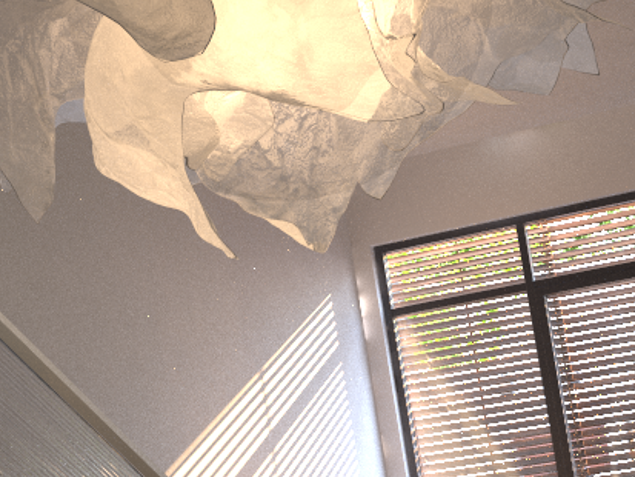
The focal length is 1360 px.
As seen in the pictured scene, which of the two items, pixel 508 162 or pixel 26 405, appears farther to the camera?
pixel 508 162

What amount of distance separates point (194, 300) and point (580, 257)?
11.7ft

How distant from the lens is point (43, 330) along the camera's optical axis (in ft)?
19.4

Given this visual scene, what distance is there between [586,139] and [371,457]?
2764 millimetres

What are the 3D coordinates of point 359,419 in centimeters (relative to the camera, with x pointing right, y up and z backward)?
(30, -130, -969)

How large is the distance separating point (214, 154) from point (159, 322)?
212 inches

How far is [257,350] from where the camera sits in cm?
816

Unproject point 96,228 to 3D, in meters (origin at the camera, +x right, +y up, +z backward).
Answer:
(-1.06, 0.04, -6.58)

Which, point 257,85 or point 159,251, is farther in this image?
point 159,251

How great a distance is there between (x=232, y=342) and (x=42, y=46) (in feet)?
20.7

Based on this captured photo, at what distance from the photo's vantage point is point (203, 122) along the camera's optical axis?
1.63 metres

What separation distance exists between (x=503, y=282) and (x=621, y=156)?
1254 mm

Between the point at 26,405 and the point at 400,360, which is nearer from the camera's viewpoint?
the point at 26,405

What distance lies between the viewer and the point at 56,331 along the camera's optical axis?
6010mm

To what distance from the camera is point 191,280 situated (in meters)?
7.48

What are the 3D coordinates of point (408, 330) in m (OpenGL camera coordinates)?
(0.69, -0.70, -10.31)

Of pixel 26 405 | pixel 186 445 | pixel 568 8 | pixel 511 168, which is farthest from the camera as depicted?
pixel 511 168

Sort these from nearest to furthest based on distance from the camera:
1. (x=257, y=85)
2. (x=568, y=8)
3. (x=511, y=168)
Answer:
(x=257, y=85)
(x=568, y=8)
(x=511, y=168)

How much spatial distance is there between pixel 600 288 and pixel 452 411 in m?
1.42

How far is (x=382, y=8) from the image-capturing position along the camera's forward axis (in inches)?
60.8

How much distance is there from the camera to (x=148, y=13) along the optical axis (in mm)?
1311

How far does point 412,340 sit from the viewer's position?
10.3 meters

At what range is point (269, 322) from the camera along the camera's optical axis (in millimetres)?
8448
